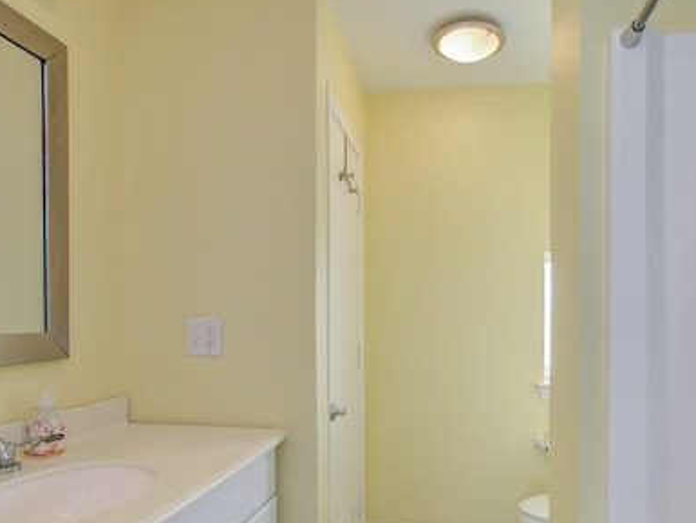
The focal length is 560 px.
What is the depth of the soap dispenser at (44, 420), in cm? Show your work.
Edges: (48, 391), (43, 457)
Physical size ≈ 16.5 cm
Apparent size = √((48 - 43)² + (457 - 391)²) = 66 px
Distance from the camera = focal length × physical size / apparent size = 560 × 16.5 / 66 = 140.0 cm
